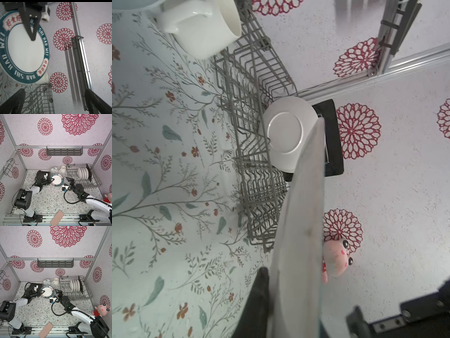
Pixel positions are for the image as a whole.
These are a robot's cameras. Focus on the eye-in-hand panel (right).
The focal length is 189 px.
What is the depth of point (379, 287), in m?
0.680
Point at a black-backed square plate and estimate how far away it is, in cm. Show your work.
Location: (333, 137)
Endpoints: (323, 101), (336, 175)
Span in the image = √((336 - 323)² + (175 - 101)²) = 75 px
Real span ≈ 20.6 cm
Depth = focal length · real span / span in the image = 189 · 20.6 / 75 = 51.9 cm
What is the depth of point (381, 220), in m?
0.688
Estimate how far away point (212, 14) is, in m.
0.250
